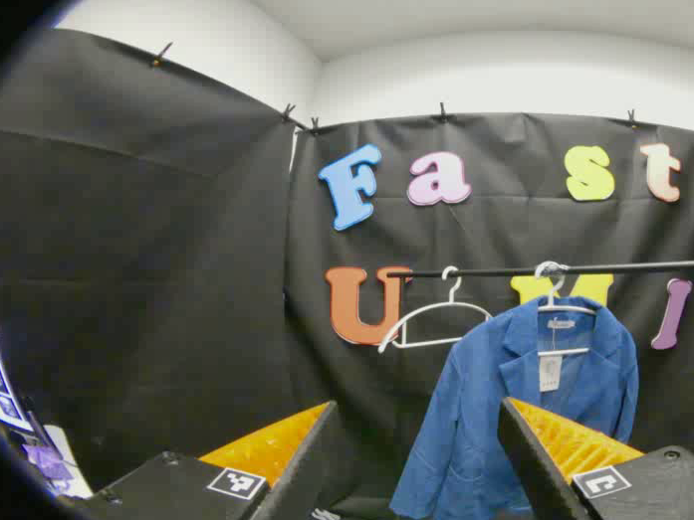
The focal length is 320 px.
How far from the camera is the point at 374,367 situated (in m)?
1.032

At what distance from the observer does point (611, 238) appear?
753 millimetres

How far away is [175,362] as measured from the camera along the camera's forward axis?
2.624ft

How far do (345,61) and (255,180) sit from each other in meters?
1.537

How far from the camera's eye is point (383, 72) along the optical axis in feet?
5.544

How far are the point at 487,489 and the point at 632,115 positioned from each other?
1401 mm

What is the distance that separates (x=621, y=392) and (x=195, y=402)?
108.7 centimetres

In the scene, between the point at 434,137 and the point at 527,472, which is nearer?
the point at 527,472

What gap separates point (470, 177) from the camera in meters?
0.988

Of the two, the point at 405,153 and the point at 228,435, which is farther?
the point at 405,153

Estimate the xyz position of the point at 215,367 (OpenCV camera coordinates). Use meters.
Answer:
(-0.428, 0.365, 0.886)

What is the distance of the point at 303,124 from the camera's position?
1284 mm

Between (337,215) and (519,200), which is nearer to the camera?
(519,200)

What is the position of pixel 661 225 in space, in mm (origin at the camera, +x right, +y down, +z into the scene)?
(983, -142, 636)

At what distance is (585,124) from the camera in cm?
81.6

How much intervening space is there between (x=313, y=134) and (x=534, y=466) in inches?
55.30

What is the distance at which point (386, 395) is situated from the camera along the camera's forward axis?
100.0 centimetres

